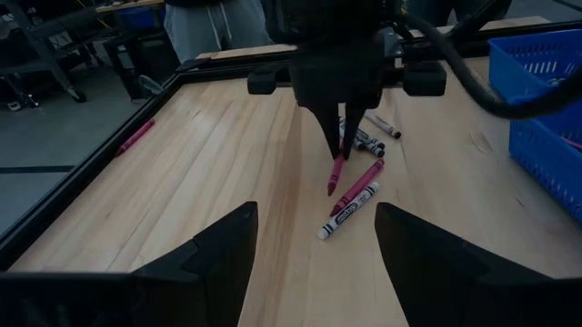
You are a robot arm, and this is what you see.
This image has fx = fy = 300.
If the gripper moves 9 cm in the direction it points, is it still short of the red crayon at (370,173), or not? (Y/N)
Y
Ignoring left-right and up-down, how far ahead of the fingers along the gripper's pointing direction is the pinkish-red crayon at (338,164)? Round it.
20 cm
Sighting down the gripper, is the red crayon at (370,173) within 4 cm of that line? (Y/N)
N
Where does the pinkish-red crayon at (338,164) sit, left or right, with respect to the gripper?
right
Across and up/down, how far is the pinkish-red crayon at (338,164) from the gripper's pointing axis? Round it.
right by 4 cm and down by 5 cm
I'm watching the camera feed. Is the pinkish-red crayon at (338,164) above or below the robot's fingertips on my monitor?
above
